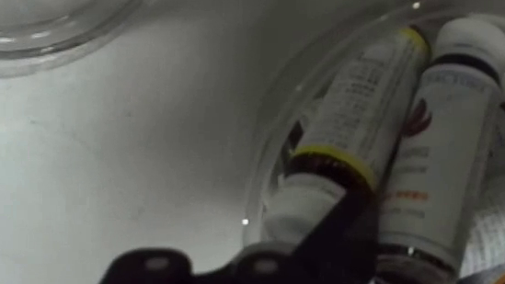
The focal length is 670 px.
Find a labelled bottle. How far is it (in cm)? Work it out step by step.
Position in the image: (436, 172)
Edge pixels: (399, 144), (485, 166)
Span in the image = √((485 − 399)² + (166 − 144)²) = 89 px
True span ≈ 2.4 cm
Distance = focal length × true span ÷ span in the image = 670 × 2.4 ÷ 89 = 18.1 cm
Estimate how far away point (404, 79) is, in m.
0.198
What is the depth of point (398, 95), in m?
0.194
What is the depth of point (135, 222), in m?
0.228
